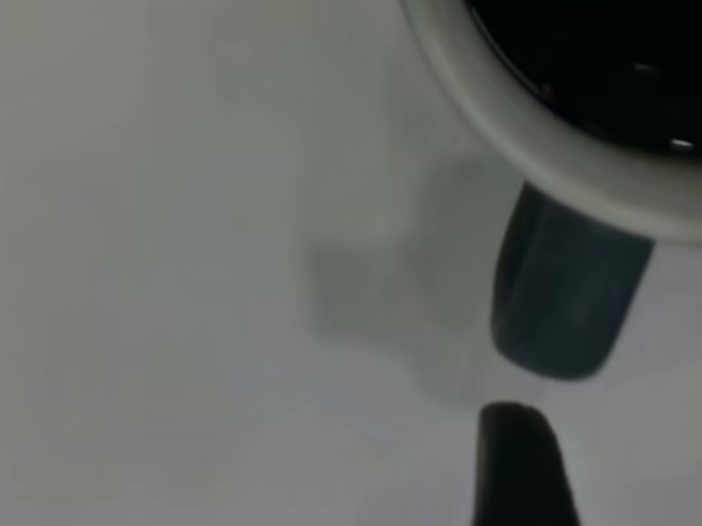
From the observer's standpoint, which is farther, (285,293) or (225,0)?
(285,293)

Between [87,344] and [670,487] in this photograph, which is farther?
[87,344]

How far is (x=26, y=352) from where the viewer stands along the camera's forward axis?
0.924ft

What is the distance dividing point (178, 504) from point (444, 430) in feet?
0.262

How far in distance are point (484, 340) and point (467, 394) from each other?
0.015 m

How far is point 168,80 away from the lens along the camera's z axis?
0.244 meters

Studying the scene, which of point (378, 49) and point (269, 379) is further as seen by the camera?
point (269, 379)

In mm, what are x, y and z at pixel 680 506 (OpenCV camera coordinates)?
(78, 58, 249)

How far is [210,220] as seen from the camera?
0.832 ft

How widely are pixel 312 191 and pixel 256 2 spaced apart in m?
0.045

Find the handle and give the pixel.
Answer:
(567, 306)

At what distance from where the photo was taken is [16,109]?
0.841 feet

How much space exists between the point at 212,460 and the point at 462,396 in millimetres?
72

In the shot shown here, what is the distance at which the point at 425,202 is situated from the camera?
0.783 ft

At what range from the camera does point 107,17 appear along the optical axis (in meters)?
0.242

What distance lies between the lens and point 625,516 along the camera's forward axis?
254 millimetres

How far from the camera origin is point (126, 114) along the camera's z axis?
0.250 m

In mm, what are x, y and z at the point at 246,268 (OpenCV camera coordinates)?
(-26, 1, 256)
